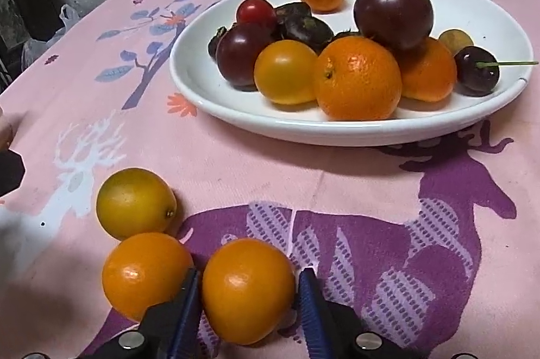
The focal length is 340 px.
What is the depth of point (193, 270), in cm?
11.9
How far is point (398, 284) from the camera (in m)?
0.117
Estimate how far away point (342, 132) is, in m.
0.130
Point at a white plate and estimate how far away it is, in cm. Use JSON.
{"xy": [493, 14], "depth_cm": 18.1}
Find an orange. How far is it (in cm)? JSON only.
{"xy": [247, 290], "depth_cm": 10.6}
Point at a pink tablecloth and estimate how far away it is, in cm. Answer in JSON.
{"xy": [521, 258], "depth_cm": 10.4}
